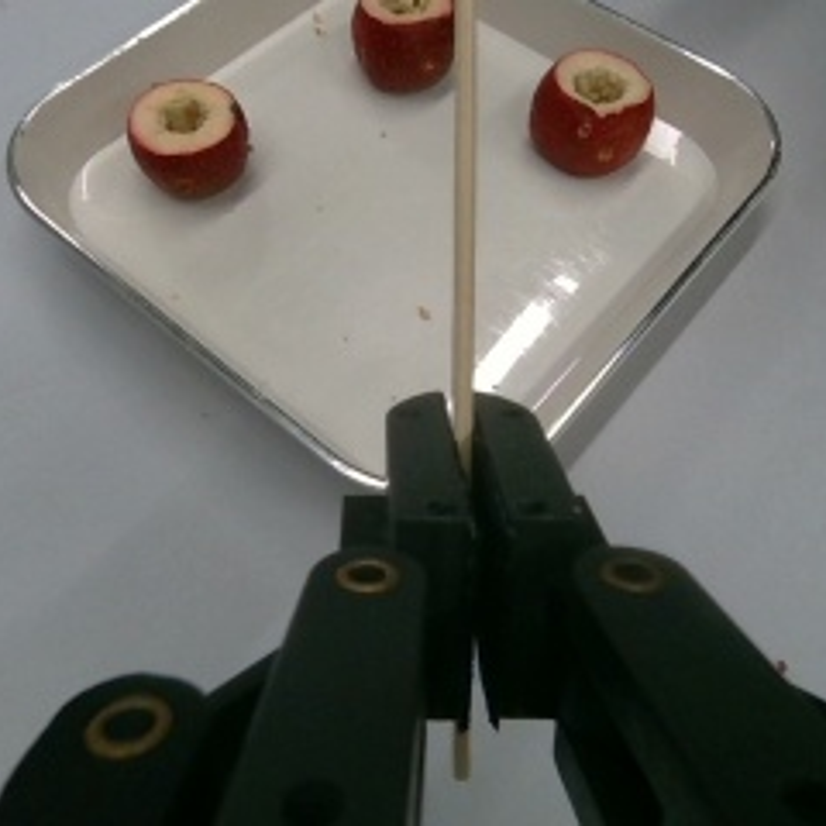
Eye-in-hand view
Judging by the image, how wide do you think the fruit located at (x=590, y=118) is?
Answer:
About 3.0 cm
what is distance of the fruit located at (x=590, y=118) to the camera
Answer:
About 18.0 cm
